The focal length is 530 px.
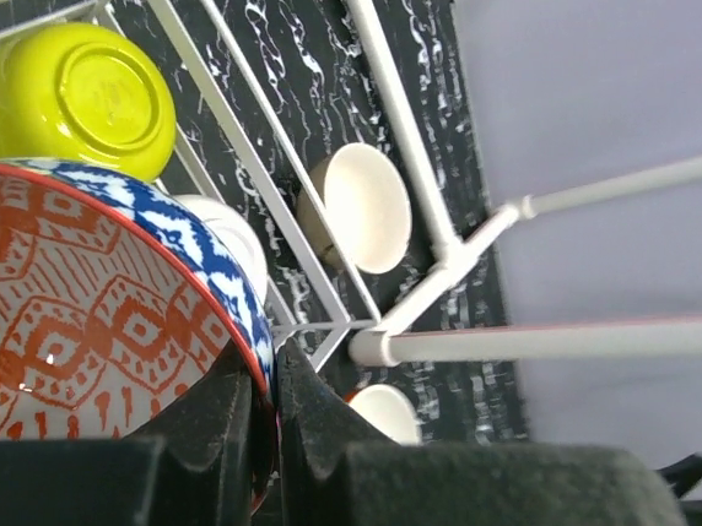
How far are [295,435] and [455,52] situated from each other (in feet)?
2.557

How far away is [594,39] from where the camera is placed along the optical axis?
73.9 centimetres

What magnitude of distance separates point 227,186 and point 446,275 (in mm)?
292

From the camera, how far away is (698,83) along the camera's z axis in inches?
26.55

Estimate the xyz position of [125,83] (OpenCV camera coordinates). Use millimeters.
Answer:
(-121, -97, 275)

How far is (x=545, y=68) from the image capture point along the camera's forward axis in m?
0.779

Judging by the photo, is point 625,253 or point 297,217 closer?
point 297,217

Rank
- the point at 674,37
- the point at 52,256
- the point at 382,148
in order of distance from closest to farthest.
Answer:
the point at 52,256 → the point at 382,148 → the point at 674,37

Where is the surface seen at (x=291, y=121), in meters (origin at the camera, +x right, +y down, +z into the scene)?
(-0.058, -0.134, 0.506)

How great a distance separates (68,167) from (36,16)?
303 mm

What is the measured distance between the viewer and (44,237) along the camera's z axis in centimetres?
13.7

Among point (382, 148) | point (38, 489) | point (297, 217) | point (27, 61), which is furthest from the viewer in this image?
point (382, 148)

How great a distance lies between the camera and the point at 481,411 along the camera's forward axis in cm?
70.3

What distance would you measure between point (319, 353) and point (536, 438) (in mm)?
586

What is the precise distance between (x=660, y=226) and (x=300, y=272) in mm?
477

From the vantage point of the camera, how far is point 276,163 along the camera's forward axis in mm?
483

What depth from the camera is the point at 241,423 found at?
0.276 feet

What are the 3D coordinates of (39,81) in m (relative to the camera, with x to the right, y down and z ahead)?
(-0.151, -0.089, 0.240)

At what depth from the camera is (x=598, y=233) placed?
750 mm

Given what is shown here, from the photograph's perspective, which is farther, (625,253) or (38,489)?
(625,253)

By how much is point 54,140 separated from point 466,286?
0.561m

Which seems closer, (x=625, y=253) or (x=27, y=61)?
(x=27, y=61)

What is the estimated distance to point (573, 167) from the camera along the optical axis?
0.768 meters
